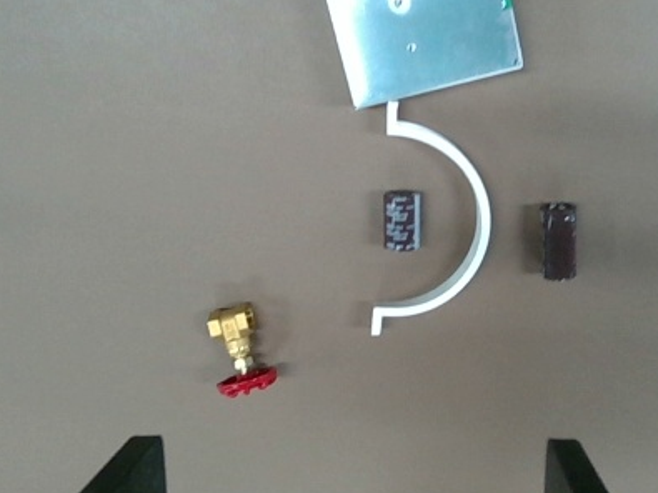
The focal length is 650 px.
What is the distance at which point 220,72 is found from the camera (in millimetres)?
525

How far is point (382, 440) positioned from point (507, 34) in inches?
14.94

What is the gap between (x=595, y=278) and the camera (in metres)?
0.549

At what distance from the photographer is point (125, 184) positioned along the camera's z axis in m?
0.557

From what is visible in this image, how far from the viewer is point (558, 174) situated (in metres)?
0.525

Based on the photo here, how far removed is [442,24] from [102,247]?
0.340m

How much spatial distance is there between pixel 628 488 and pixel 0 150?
64.7 centimetres

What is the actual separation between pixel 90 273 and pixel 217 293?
0.362ft

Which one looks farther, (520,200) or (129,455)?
(520,200)

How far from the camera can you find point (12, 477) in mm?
650

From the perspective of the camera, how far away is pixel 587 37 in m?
0.492

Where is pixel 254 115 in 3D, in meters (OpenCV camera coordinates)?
(-0.060, -0.107, 0.532)

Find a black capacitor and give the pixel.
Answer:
[398, 222]

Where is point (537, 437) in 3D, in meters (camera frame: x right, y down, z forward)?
(0.197, 0.181, 0.598)

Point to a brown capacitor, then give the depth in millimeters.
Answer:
(558, 239), 511 millimeters

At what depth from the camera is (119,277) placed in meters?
0.583

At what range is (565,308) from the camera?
559 millimetres

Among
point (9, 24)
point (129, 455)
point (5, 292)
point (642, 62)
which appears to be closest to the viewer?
point (129, 455)

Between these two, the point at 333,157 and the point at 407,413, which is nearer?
the point at 333,157
